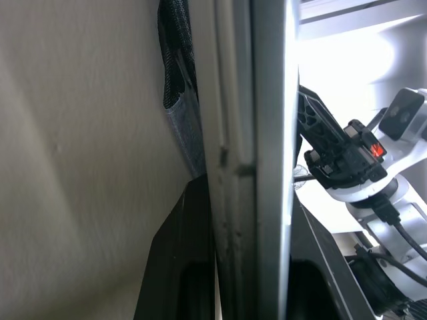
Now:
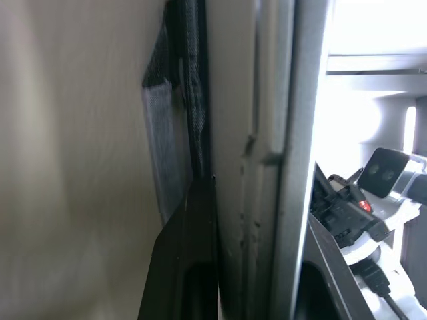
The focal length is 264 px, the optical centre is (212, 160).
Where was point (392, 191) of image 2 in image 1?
[405, 132]
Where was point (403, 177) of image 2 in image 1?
[417, 118]
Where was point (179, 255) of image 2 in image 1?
on the gripper
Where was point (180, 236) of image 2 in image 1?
on the gripper
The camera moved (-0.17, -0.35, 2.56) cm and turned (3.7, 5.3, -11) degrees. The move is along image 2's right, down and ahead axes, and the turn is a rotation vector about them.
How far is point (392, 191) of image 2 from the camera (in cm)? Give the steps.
Match in image 1: (405, 132)
Lens distortion: small
Corrected for the turn = (405, 132) rotated by (-3.7, -5.3, 11) degrees = (370, 183)
Parallax in x = 370 - 392 = -22 px
Pixels from centre = 370 - 212 = 158 px
Depth = (focal length · move right - pixels from centre · move ahead) / parallax = (264 · (-0.17) - 158 · 2.56) / (-22) = (-44.88 - 404.48) / (-22) = -449.36 / (-22) = 20.4 cm
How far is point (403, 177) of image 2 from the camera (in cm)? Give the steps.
Match in image 1: (417, 118)
Lens distortion: too large to triangulate
Depth ≈ 21.4 cm
